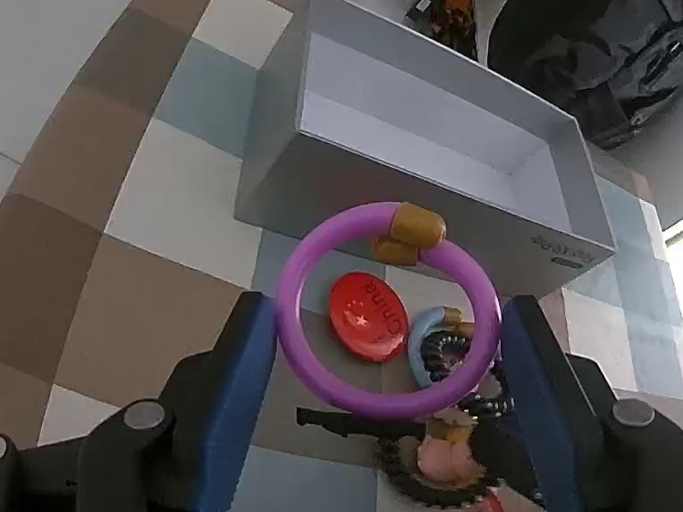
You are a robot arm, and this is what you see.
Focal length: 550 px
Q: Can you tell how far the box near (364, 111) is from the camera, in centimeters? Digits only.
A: 30
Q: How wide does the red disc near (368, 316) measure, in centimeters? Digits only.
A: 4
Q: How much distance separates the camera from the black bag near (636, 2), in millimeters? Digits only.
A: 519
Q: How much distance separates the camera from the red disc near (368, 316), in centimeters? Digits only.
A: 23
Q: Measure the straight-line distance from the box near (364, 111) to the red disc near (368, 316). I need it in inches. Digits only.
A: 5
